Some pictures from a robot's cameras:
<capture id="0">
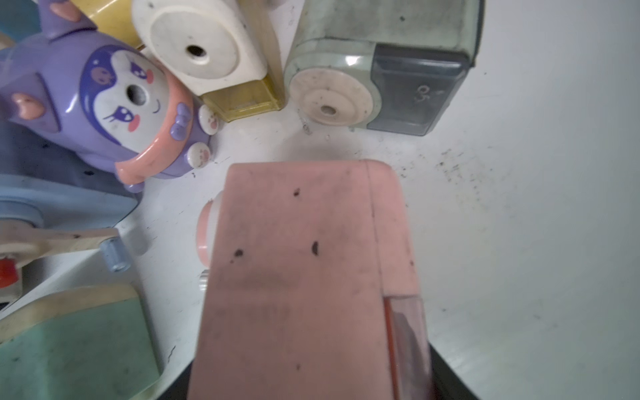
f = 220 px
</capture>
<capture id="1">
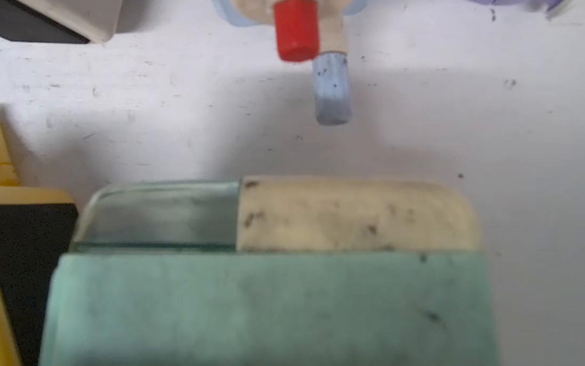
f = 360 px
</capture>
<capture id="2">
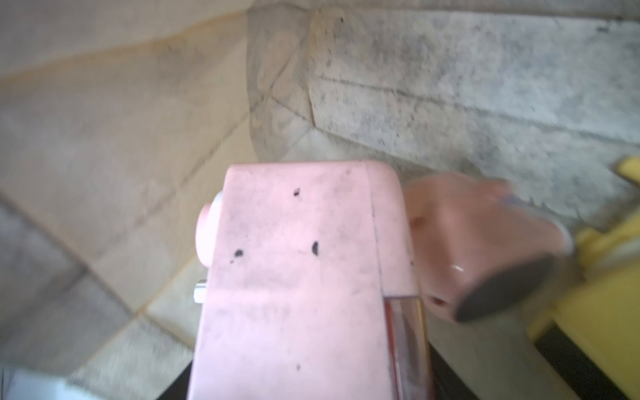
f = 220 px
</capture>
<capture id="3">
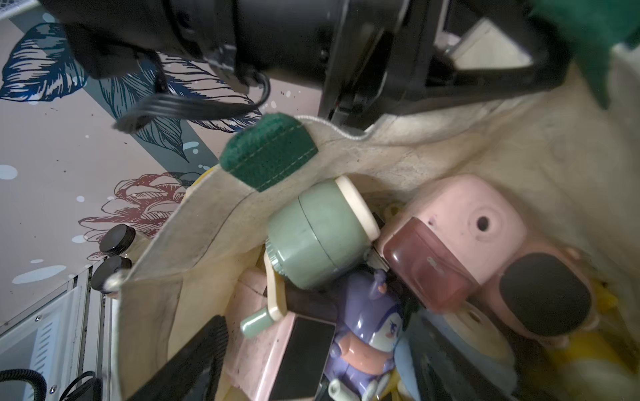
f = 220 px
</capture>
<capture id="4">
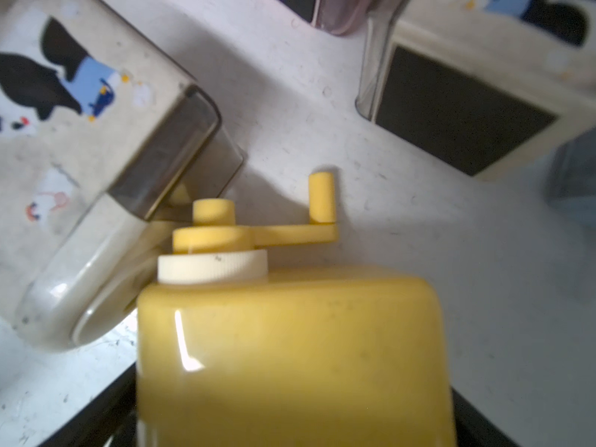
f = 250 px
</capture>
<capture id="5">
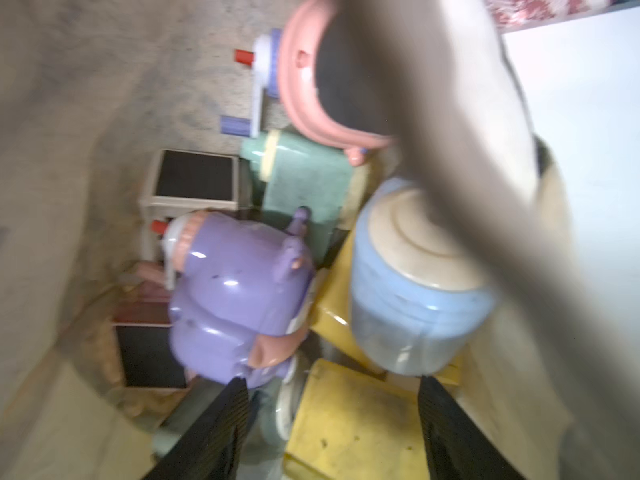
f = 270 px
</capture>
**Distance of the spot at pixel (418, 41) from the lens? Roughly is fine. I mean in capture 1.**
126 millimetres

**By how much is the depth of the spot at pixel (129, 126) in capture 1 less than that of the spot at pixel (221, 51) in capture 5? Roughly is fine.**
21 millimetres

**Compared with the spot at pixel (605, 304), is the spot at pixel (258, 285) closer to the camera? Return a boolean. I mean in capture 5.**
True

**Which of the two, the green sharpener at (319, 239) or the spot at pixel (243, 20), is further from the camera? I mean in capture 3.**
The green sharpener at (319, 239)

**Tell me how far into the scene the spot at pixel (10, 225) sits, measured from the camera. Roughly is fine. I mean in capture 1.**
96 millimetres

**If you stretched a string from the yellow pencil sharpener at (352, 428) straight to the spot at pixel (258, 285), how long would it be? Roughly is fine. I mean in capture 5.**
93 millimetres

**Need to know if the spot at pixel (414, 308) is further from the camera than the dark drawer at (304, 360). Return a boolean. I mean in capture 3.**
True

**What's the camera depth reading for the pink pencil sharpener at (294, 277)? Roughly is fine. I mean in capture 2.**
63 millimetres

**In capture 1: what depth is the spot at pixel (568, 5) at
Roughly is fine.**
116 millimetres

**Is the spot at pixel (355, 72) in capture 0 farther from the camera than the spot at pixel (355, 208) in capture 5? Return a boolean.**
False

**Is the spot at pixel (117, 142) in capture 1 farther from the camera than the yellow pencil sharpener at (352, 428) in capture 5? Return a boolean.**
False

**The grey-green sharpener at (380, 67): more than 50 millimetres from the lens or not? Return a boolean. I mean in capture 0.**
True

